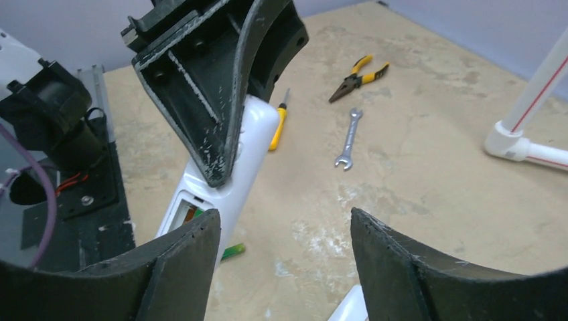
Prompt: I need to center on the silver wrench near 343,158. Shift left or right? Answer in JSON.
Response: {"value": "right"}

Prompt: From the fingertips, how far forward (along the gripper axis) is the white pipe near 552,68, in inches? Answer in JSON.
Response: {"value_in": 8.1}

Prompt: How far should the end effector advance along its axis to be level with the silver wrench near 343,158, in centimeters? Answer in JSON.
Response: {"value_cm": 21.2}

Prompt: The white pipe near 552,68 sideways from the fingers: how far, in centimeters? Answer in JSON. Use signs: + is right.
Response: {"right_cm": 28.8}

